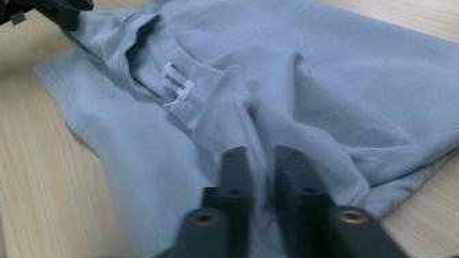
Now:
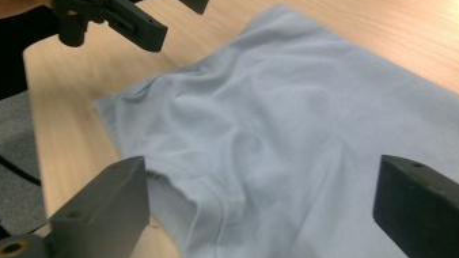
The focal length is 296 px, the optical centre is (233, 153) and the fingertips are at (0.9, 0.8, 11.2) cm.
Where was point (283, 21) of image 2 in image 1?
out of view
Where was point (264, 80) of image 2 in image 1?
[176, 24]
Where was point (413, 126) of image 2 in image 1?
[299, 38]
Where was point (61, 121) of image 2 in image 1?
[8, 92]
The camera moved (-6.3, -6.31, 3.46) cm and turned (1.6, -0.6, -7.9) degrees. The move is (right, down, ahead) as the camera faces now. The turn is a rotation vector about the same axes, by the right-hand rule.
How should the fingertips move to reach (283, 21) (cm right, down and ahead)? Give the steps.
Same point in image 1: out of view, so can't triangulate
Depth by eye ≈ 31.0 cm
Right of the camera ≈ 5.2 cm
Down from the camera ≈ -14.0 cm
Offset = (right, down, depth) − fingertips = (5.2, -14.0, 31.0) − (0.9, 0.8, 11.2) = (4.3, -14.8, 19.8) cm
Would the fingertips close on that exact spot? no
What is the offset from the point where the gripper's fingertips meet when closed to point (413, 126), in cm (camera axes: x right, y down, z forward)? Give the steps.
Same point in image 1: (299, 38)
Lens distortion: small
With the camera's turn undone = (299, 38) rotated by (-1.6, 0.6, 7.9) degrees = (316, 57)
Parallax in x = 316 − 413 = -97 px
Pixels from centre = 316 − 233 = 83 px
Depth = (focal length × move right − pixels from centre × move ahead) ÷ parallax = (296 × (-6.3) − 83 × 3.46) ÷ (-97) = (-1864.8 − 287.18) ÷ (-97) = -2151.98 ÷ (-97) = 22.2 cm
Right of the camera = (x − centre x) × depth ÷ focal length = (413 − 233) × 22.2 ÷ 296 = 13.5 cm
Down from the camera = (y − centre y) × depth ÷ focal length = (126 − 153) × 22.2 ÷ 296 = -2.0 cm
Offset = (right, down, depth) − fingertips = (13.5, -2.0, 22.2) − (0.9, 0.8, 11.2) = (12.6, -2.8, 11.0) cm
Would the fingertips close on that exact spot? no
